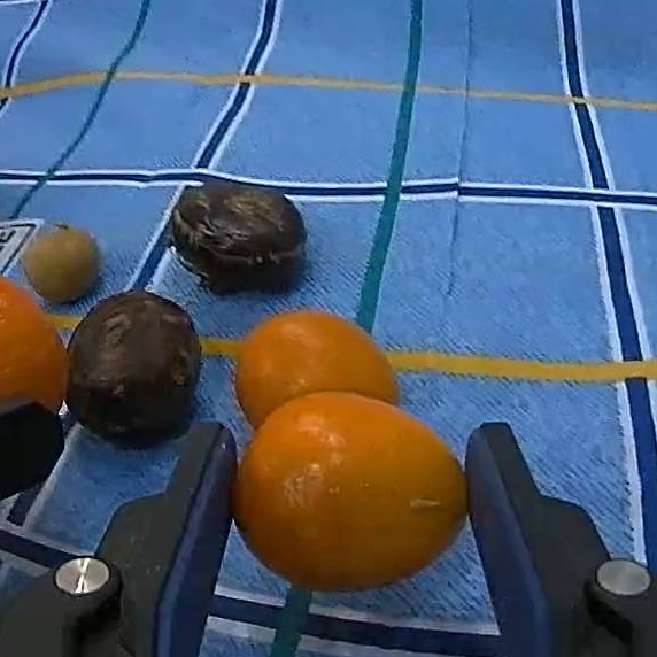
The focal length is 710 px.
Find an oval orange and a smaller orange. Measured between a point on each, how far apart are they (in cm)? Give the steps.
Oval orange: at (347, 492), depth ≈ 10.6 cm
Smaller orange: at (302, 352), depth ≈ 15.8 cm
Offset in the image plane ≈ 1.8 cm
Depth offset = 15.8 − 10.6 = 5.2 cm
Straight-line distance = √(offset in the image plane² + depth offset²) = √(1.8² + 5.2²) = 5.5 cm
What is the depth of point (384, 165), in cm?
26.5
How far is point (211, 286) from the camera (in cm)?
22.1
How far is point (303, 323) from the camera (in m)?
0.164
